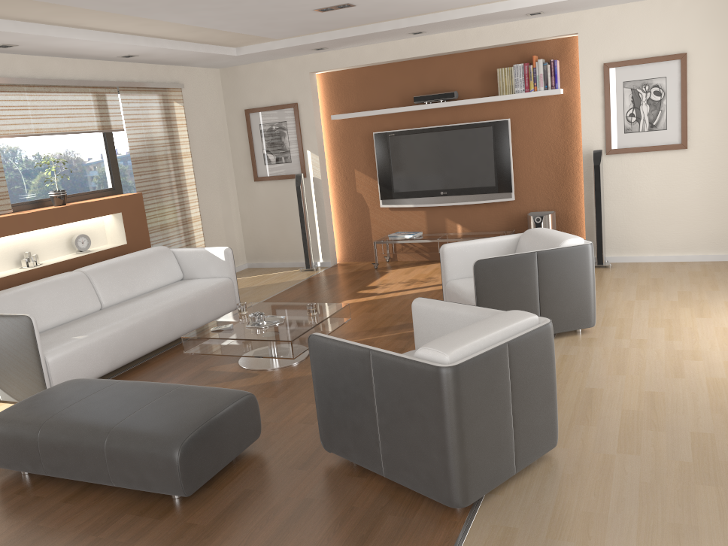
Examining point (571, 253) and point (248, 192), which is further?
point (248, 192)

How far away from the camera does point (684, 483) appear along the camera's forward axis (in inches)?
110

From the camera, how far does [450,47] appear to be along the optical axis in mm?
7026

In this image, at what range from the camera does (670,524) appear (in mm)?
2547

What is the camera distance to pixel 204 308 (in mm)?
5833

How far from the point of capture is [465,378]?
2.63 metres

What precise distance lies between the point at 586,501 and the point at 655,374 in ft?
4.88

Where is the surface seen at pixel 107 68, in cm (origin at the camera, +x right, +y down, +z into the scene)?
(-252, -200, 654)

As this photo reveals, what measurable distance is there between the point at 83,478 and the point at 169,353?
219 cm

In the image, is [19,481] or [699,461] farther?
[19,481]

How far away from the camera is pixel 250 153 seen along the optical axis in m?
8.27

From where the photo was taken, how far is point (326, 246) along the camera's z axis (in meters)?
8.18

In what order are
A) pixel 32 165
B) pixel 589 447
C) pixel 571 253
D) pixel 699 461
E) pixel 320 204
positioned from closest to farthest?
pixel 699 461, pixel 589 447, pixel 571 253, pixel 32 165, pixel 320 204

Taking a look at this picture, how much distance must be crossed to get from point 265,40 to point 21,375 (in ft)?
13.4

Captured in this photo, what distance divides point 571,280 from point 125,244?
14.1 ft

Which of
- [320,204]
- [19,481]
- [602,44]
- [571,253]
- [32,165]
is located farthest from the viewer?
[320,204]

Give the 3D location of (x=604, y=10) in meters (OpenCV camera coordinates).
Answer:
(2.31, -2.52, 6.37)

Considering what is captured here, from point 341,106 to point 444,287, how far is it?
3.53 metres

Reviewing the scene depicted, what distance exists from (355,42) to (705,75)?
3.44m

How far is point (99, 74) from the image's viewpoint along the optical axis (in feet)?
21.2

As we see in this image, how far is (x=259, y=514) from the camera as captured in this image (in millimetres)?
2918

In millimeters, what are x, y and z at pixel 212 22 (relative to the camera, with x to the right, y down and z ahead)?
(-1156, -1914, 5081)

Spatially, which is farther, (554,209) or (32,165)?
(554,209)
